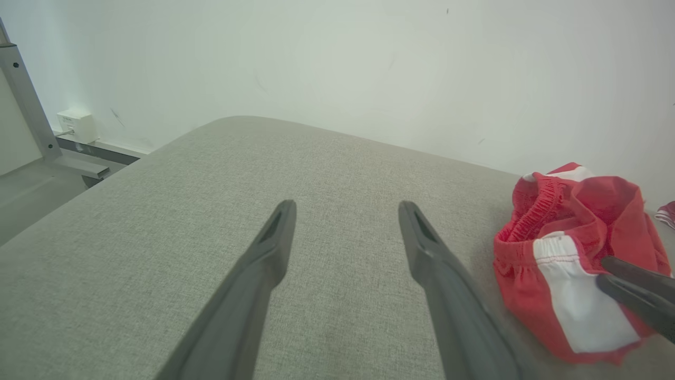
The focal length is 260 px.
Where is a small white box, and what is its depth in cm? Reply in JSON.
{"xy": [76, 120], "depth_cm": 72.2}
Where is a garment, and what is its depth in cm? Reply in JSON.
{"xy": [580, 320], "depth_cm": 15.7}
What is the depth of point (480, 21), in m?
0.507
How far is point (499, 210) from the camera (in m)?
0.326
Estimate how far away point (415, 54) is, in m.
0.553
